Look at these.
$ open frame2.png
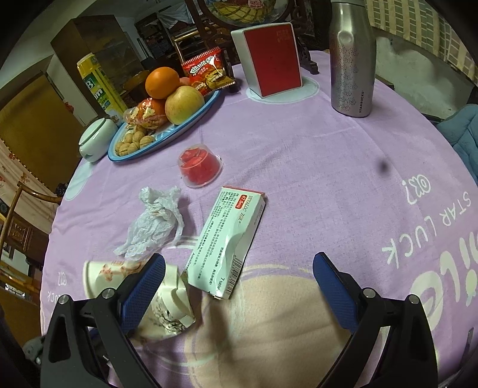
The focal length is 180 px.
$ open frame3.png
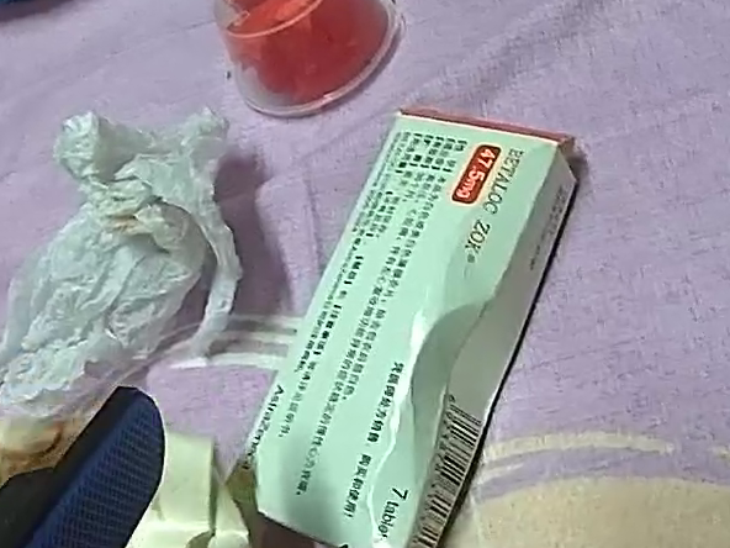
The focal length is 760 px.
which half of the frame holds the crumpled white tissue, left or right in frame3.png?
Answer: Left.
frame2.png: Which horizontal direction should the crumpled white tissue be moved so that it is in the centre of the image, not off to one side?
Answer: Right.
